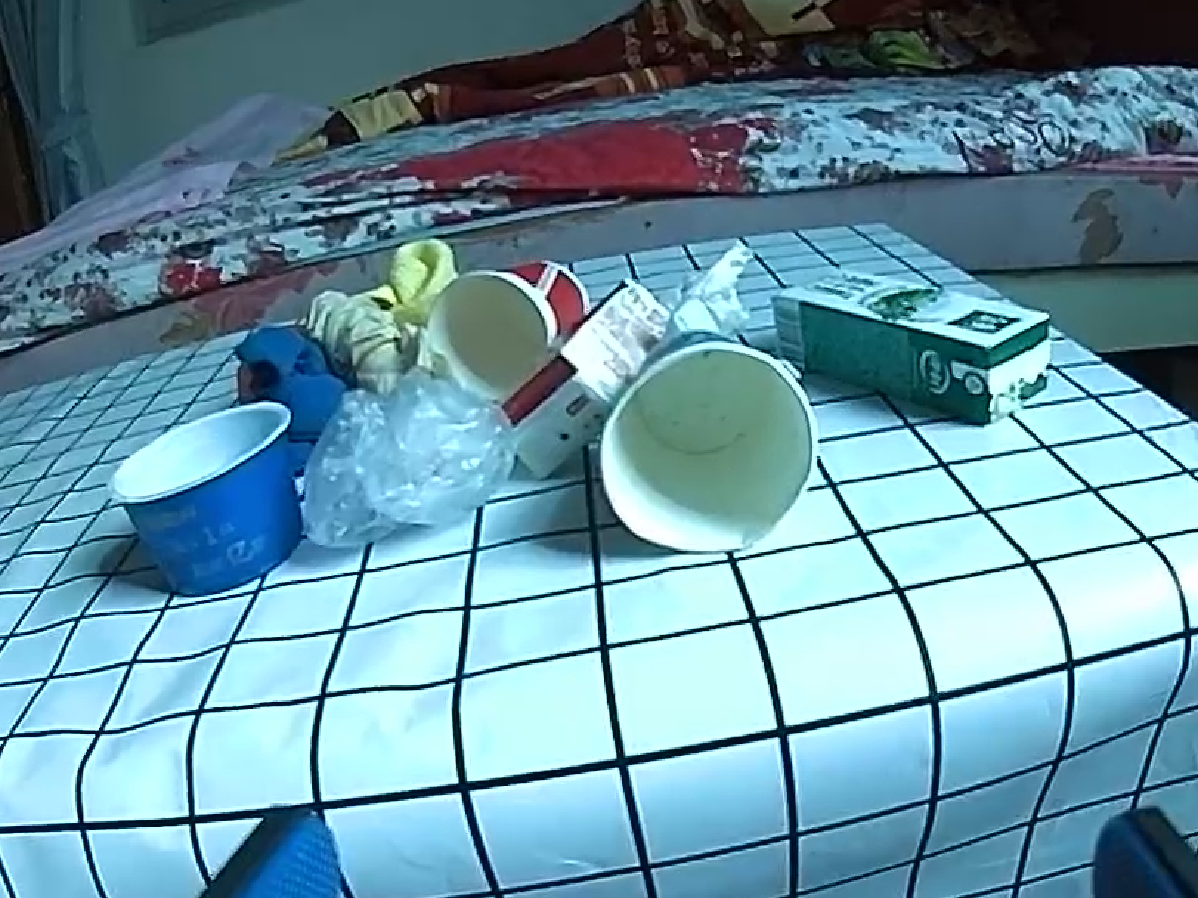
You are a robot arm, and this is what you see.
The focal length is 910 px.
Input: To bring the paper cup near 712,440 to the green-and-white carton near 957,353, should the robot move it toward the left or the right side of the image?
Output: Right.
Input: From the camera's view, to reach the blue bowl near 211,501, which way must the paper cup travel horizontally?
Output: Left.
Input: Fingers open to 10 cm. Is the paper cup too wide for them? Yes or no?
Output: No.
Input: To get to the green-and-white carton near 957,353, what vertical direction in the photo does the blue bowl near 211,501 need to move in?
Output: Up.
